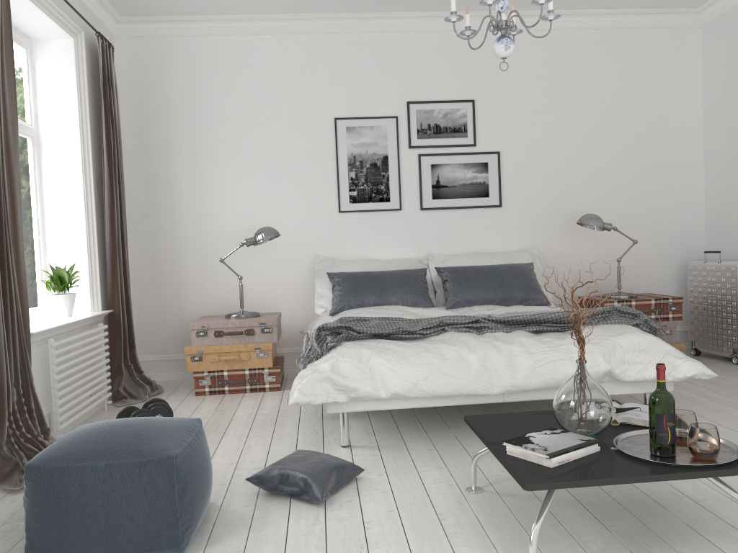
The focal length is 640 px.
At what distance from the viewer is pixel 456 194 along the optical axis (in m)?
5.58

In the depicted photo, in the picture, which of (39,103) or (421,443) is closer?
(421,443)

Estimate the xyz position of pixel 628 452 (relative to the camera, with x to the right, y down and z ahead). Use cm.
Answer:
(88, 60, 216)

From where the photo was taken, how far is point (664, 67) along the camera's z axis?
5.69 m

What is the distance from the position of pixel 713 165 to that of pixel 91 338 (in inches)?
206

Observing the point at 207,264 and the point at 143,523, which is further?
the point at 207,264

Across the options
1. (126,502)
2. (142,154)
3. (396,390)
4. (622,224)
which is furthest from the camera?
(622,224)

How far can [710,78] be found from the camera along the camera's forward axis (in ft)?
18.4

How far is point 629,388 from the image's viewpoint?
3401 millimetres

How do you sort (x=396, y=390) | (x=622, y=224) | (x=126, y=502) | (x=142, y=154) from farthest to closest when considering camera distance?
(x=622, y=224) > (x=142, y=154) > (x=396, y=390) > (x=126, y=502)

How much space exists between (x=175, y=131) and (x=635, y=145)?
158 inches

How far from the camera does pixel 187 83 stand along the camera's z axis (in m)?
5.37

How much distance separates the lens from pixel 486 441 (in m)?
2.35

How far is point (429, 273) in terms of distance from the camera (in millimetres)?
5374

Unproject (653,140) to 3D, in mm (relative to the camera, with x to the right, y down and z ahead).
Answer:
(2540, -1214, 5711)

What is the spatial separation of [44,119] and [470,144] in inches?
132

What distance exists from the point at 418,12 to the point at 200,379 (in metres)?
3.49

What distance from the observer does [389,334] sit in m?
3.72

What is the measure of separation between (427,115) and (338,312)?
6.38ft

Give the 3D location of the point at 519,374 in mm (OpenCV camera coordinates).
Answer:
(768, 503, 3268)

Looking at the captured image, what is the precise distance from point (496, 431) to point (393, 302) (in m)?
2.47

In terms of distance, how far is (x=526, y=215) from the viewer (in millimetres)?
5646

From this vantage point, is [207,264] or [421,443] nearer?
[421,443]
